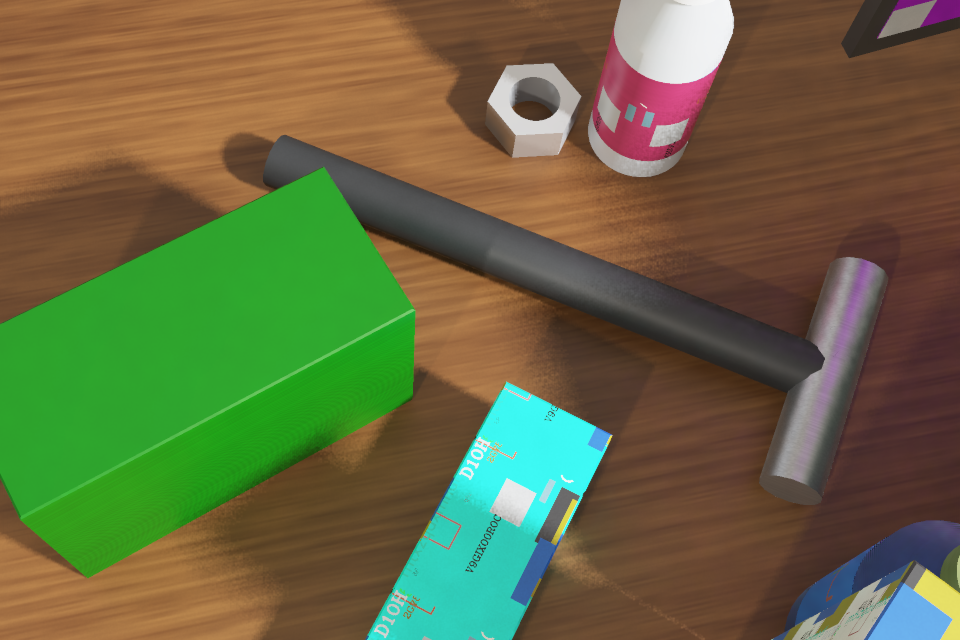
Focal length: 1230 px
If you stretched a string from point (450, 529) straight to the box located at (199, 372), how long would it be?
=> Around 116 mm.
I need the actual distance from the hammer located at (643, 306) to the nut located at (539, 90), not the on-screen one.
=> Around 126 mm.
Give me the range from the camera to the nut located at (539, 90).
=> Around 593 mm.
Please give distance of point (264, 183) from point (768, 14).
=> Around 272 mm.
What's the depth to point (793, 386)?
=> Around 532 mm.
is the hammer located at (643, 306) closer than 200 mm to the camera
=> No.
Note to self: check how much farther point (264, 183) is from the camera than the box located at (199, 372).
=> Around 130 mm.
Let me know the depth of point (768, 14).
=> Around 631 mm.
